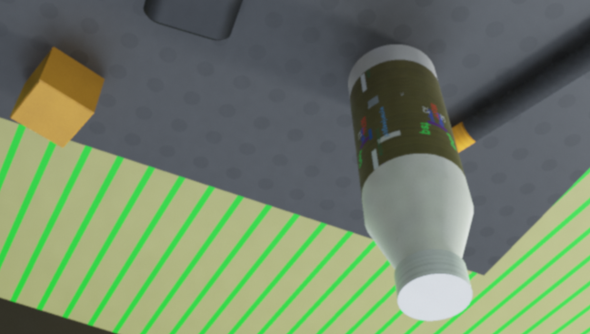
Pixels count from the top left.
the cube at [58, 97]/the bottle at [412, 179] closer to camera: the bottle
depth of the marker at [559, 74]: 39.6cm
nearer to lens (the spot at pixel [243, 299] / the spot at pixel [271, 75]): the spot at pixel [271, 75]
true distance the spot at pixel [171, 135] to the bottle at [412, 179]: 17.3cm
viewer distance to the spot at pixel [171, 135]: 43.6cm
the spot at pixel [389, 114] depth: 35.3cm
